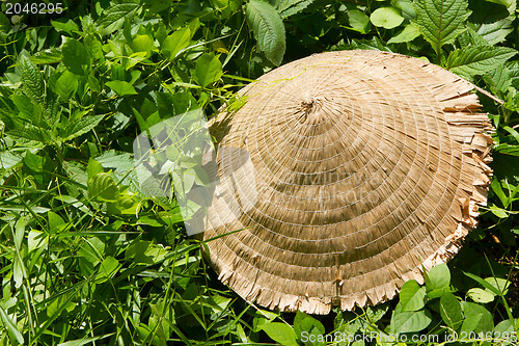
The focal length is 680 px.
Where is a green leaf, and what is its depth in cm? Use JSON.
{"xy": [477, 59], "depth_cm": 96.4}
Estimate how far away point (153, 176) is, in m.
0.934
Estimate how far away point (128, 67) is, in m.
0.972
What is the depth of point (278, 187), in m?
0.857
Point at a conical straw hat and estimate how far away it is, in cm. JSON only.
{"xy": [345, 180], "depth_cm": 83.3}
